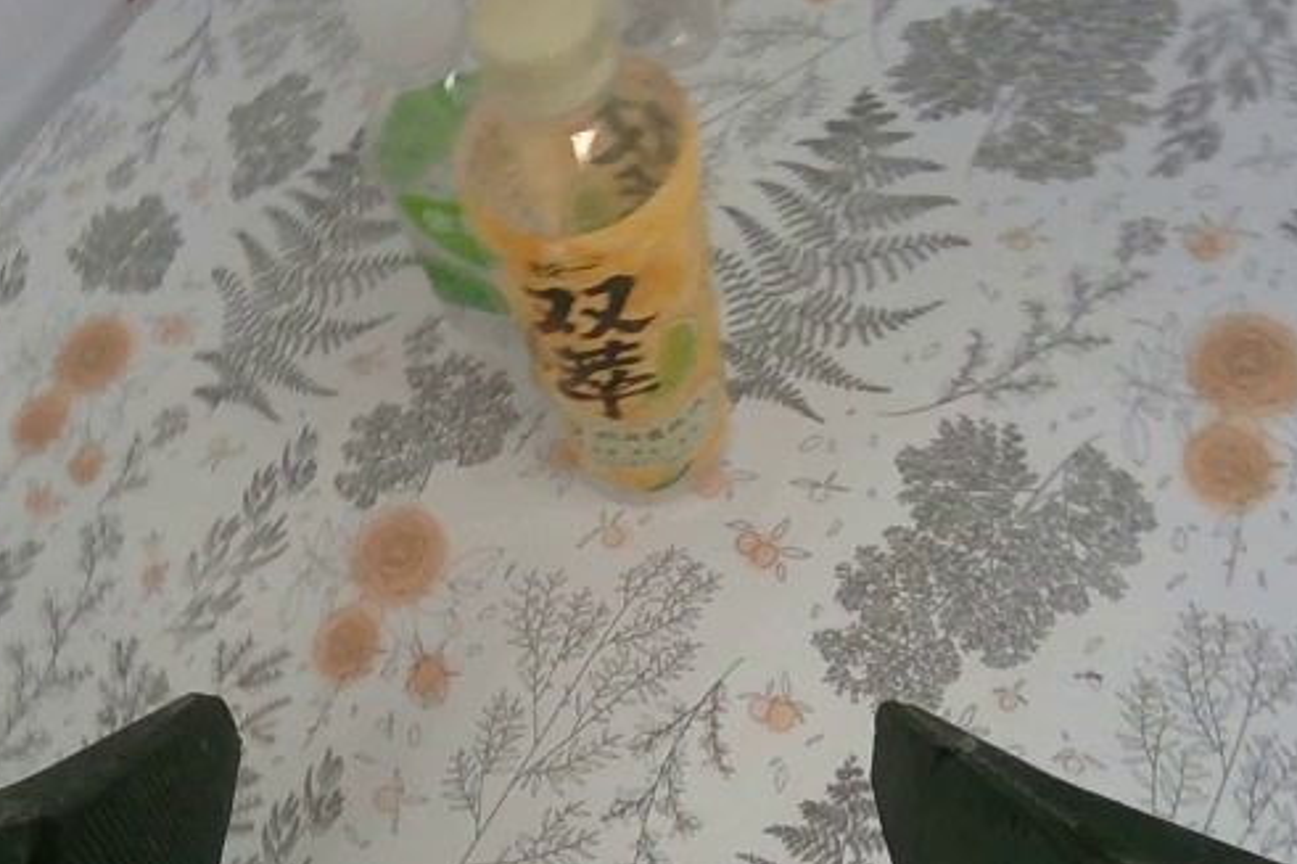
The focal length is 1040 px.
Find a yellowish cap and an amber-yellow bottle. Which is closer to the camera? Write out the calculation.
Yellowish cap: at (545, 46), depth ≈ 21.8 cm
Amber-yellow bottle: at (582, 151), depth ≈ 24.1 cm
Depths: 21.8 < 24.1
Closer to the camera: yellowish cap
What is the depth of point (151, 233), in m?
0.506
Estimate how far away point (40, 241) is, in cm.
52.0
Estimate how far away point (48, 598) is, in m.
0.454
